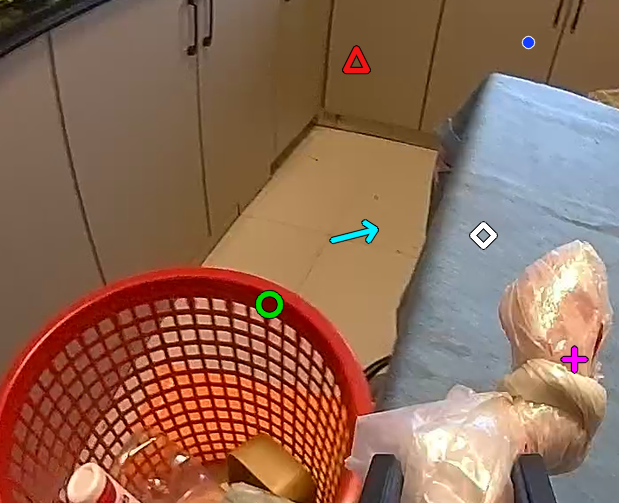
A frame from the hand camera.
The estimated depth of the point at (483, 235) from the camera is 36.0 centimetres.
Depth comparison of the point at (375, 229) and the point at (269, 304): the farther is the point at (375, 229).
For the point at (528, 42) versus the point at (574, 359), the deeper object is the point at (528, 42).
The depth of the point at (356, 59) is 175.5 centimetres.
